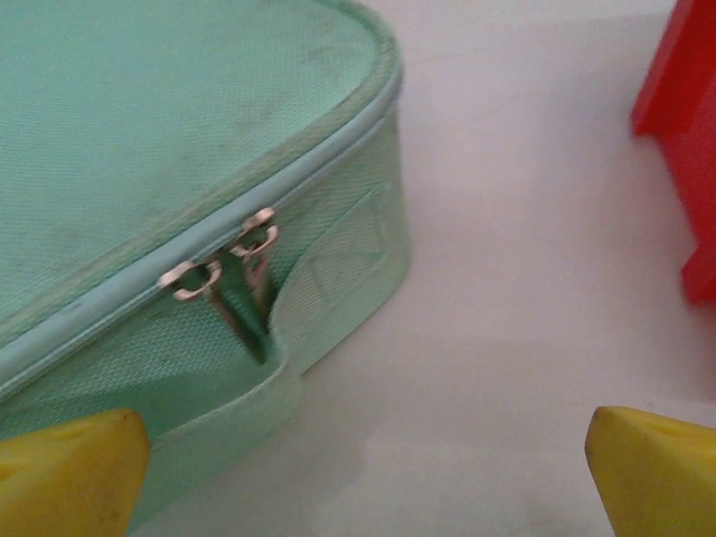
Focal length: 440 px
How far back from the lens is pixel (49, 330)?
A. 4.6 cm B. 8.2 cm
B
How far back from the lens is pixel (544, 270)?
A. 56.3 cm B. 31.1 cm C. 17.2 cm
C
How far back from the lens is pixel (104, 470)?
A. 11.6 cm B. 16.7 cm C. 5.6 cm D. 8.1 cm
D
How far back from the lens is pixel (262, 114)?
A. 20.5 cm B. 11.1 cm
B
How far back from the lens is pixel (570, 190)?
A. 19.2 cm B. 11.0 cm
A
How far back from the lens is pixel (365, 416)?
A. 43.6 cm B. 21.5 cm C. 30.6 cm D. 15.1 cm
D
